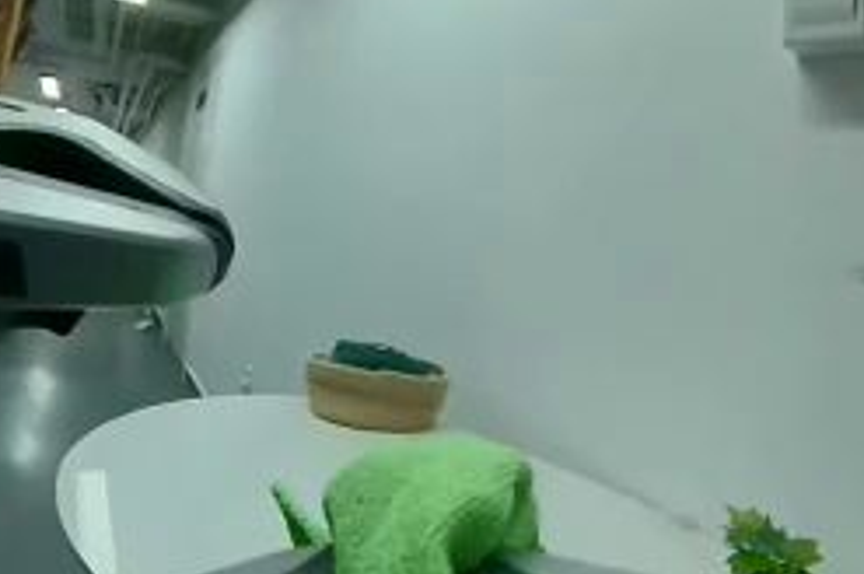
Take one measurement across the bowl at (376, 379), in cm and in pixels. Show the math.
Real span ~ 19.8 cm
Edge pixels: (310, 389), (441, 408)
Span in the image = sqrt((441 - 310)**2 + (408 - 389)**2) = 132 px
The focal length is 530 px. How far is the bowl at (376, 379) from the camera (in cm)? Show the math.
Distance = focal length * real span / span in the image = 530 * 19.8 / 132 = 79.5 cm
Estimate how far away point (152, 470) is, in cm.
52.9
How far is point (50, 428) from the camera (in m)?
2.095
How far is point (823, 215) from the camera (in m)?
0.449
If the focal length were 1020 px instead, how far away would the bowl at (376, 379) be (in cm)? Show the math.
Distance = focal length * real span / span in the image = 1020 * 19.8 / 132 = 153.0 cm
